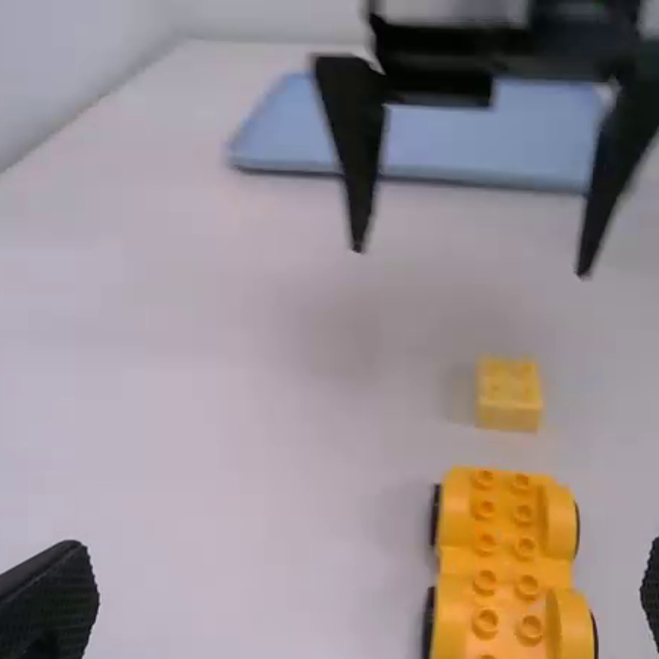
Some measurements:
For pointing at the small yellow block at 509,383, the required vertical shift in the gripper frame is down.
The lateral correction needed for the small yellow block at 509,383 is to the right.
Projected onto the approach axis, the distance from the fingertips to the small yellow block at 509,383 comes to 20.1 cm.
